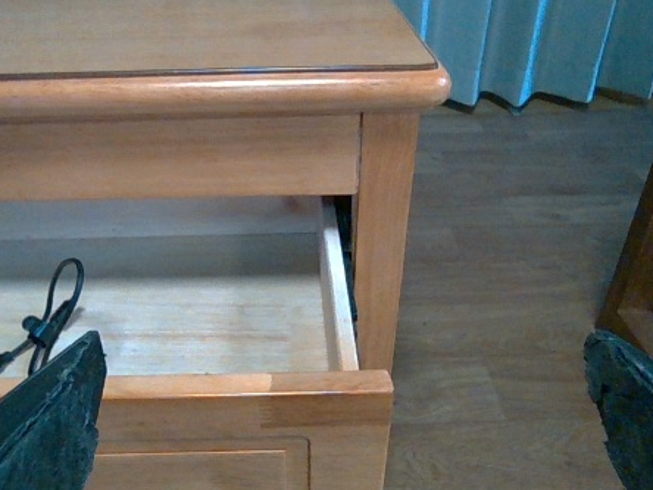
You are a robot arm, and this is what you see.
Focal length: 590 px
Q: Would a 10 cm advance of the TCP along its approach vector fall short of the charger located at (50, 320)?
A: Yep
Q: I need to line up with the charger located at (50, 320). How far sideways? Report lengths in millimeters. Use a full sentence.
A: The arm's lateral step to align the jaws with the charger located at (50, 320) is 195 mm to the left.
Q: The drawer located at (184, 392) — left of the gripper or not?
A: Yep
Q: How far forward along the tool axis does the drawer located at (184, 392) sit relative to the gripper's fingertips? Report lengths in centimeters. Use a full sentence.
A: The gripper's remaining advance to be level with the drawer located at (184, 392) is 11.7 cm.
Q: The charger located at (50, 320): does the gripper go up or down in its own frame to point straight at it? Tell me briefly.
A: You'd move down.
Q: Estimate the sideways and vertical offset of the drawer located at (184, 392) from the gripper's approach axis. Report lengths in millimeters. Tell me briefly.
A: You'd move 56 mm to the left and 137 mm down.
